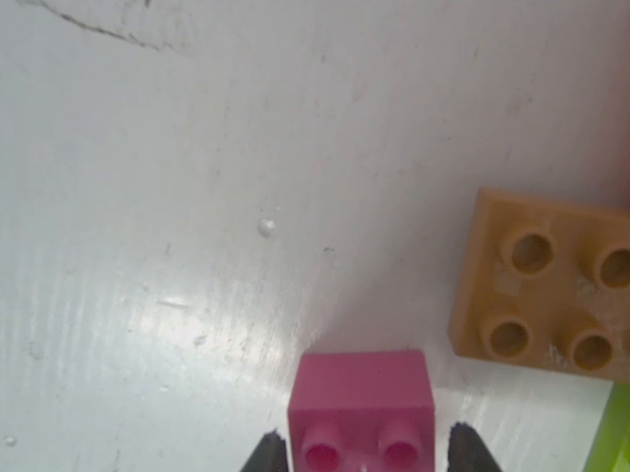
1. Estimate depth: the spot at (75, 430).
~4.7in.
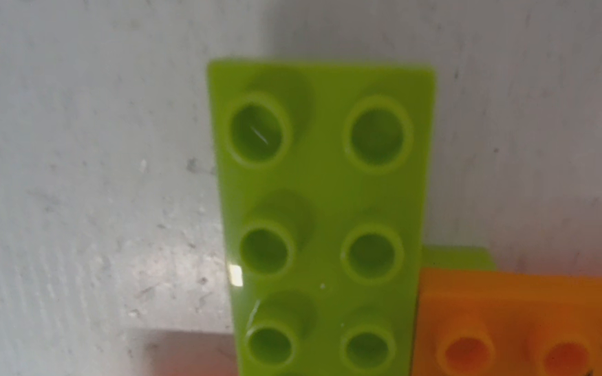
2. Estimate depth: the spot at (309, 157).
~2.6in.
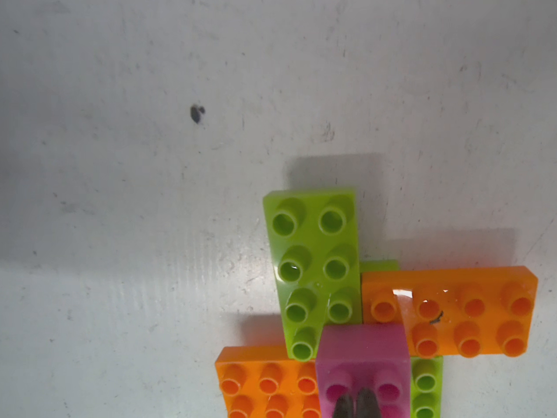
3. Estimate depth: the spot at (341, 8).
~3.9in.
